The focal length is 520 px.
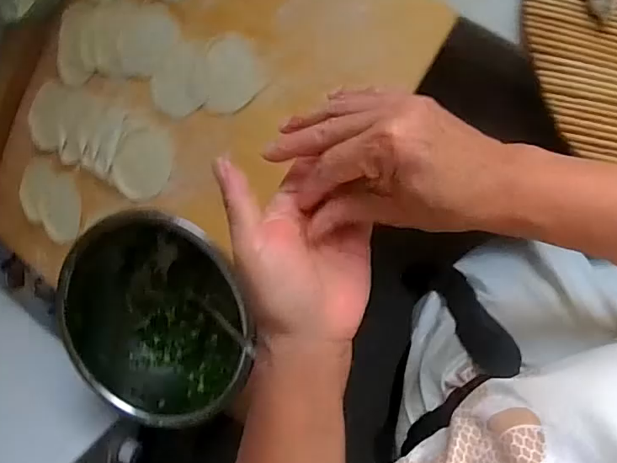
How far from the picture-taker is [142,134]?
544 mm

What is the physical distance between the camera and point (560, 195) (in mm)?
257

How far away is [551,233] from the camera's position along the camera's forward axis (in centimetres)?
26.3

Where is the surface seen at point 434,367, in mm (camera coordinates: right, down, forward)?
(96, 107, 387)

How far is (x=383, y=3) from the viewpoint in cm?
43.5

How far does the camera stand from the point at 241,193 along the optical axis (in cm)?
28.5

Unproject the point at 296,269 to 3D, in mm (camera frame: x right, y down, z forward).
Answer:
(-6, 20, 278)

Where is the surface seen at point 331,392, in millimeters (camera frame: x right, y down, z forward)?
(11, 95, 302)

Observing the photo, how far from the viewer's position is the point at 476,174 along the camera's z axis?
0.264 metres

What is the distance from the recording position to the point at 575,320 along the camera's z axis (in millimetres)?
368

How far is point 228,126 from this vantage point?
50.7 centimetres

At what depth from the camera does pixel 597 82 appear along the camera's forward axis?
44.2 centimetres
